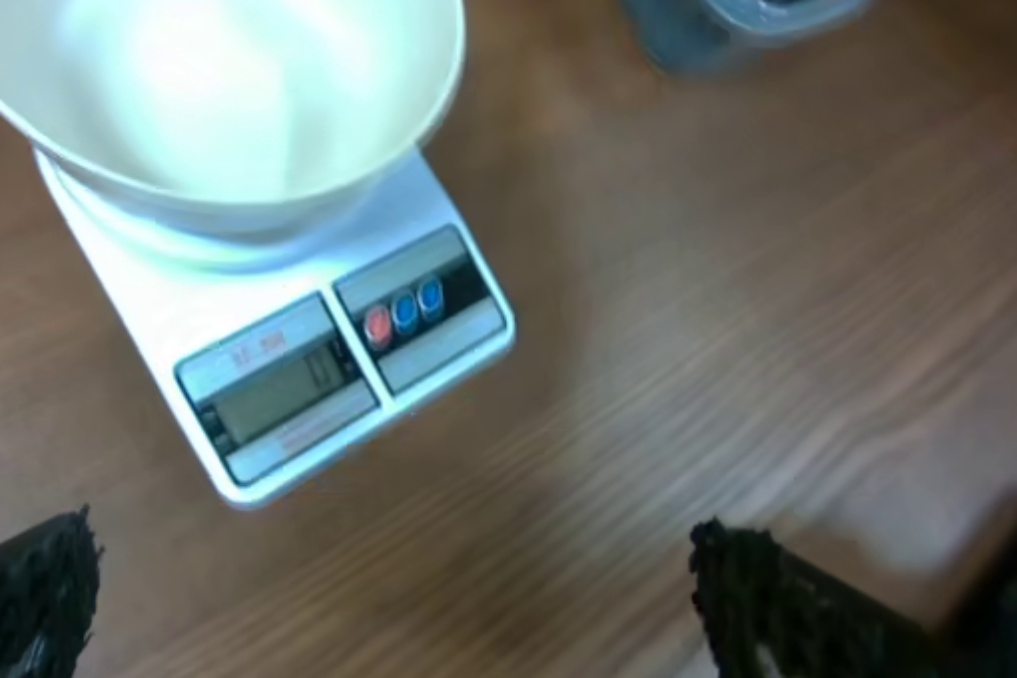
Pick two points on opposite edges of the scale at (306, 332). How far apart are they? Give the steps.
Actual span ≈ 15.0 cm
Edge pixels: (133, 339), (431, 173)
Span in the image = √((431 − 133)² + (339 − 173)²) = 341 px
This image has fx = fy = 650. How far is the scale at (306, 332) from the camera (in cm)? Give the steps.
Distance = focal length × actual span ÷ span in the image = 650 × 15.0 ÷ 341 = 28.6 cm
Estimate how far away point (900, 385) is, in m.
0.395
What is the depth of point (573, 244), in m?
0.348
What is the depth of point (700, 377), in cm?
35.1
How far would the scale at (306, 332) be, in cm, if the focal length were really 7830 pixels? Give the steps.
Distance = focal length × actual span ÷ span in the image = 7830 × 15.0 ÷ 341 = 344.4 cm
